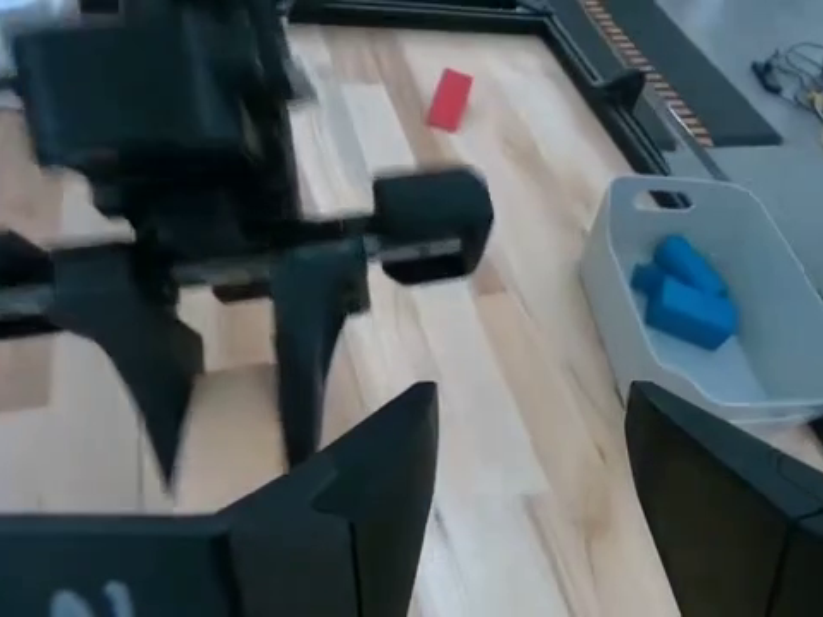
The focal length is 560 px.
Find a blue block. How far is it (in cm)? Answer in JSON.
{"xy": [683, 263], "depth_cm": 45.2}
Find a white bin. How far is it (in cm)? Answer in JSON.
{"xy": [786, 371], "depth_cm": 41.2}
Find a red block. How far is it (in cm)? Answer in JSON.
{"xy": [453, 86], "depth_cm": 53.9}
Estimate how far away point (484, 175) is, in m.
0.508
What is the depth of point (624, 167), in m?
0.571
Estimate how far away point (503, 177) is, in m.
0.514
